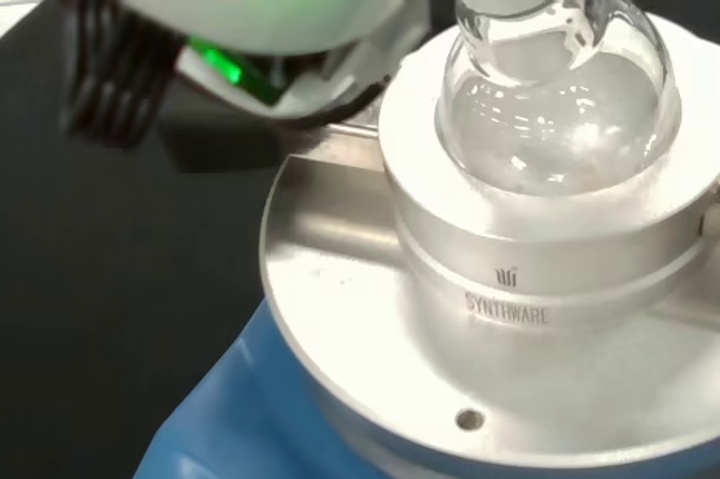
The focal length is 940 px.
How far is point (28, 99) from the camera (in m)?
0.405
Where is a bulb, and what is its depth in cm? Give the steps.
Location: (558, 104)
Endpoints: (441, 98), (677, 98)
Span in pixels = 677 - 441 = 236 px
Physical span ~ 4.9 cm
Distance = focal length * physical span / span in pixels = 940 * 4.9 / 236 = 19.5 cm
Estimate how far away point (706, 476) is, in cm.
20.0
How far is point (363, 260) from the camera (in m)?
0.219
